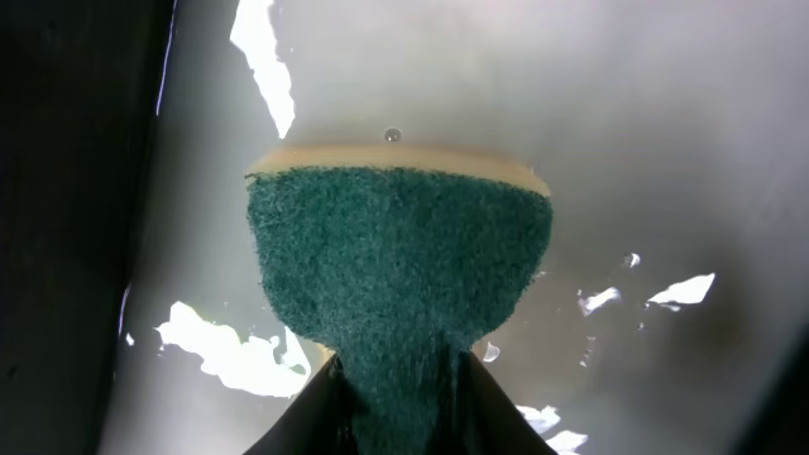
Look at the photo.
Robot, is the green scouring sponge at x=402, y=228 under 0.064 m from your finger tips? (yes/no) yes
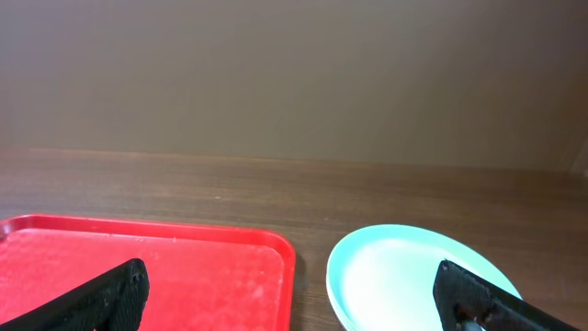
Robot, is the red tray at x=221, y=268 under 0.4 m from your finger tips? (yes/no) yes
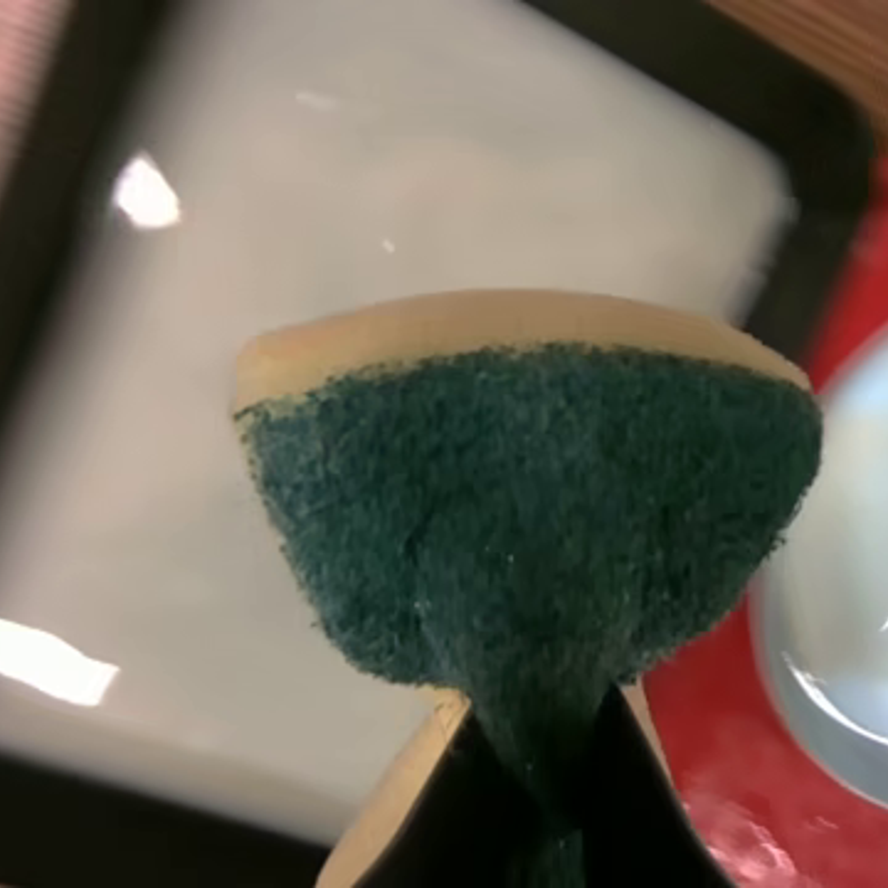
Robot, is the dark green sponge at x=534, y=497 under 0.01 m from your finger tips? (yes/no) no
